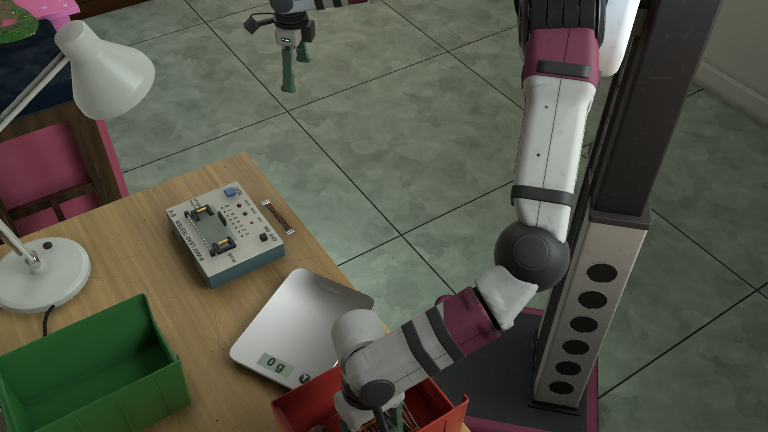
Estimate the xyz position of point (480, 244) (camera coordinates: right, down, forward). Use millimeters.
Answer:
(318, 94, 2368)

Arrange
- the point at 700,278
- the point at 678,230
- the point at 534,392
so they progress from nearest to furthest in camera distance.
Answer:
the point at 534,392
the point at 700,278
the point at 678,230

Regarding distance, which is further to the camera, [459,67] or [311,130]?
[459,67]

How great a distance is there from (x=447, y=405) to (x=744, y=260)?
65.81 inches

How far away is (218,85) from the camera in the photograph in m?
2.975

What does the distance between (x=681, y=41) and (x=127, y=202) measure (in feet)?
3.444

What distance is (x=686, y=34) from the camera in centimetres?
98.6

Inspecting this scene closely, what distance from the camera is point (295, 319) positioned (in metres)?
1.220

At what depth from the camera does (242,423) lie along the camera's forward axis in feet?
3.623

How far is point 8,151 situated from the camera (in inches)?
83.03

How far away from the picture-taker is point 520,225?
0.823 meters

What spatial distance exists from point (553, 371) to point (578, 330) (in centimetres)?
16.2

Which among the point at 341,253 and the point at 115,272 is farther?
the point at 341,253

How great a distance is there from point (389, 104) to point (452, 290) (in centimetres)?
97.1

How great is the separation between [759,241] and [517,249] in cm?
193.3

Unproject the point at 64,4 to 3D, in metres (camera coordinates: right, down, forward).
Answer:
(-0.870, -0.576, 1.956)

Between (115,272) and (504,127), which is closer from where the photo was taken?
(115,272)

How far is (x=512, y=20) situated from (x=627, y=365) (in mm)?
1880

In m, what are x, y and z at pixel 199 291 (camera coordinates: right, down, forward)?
(-0.330, 0.135, 1.283)

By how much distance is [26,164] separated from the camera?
216.7 cm

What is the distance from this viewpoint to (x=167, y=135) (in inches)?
108.05

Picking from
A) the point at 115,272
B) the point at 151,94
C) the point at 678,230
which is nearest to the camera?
the point at 115,272

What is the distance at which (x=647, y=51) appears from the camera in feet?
3.332
